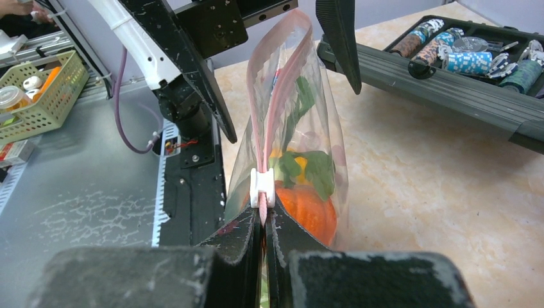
In camera coordinates, point 445,18 has a depth of 629 mm.
Of the two, point 74,31 and point 27,248, the farther is point 74,31.
Looking through the camera, point 118,216 is about 503 mm away.
From where the picture was taken, point 35,73 is about 865 mm away.
Comparing how far point 303,116 and point 398,137 are from the camera, the farther is point 398,137.
Point 398,137 and point 118,216 sit about 531 mm from each other.
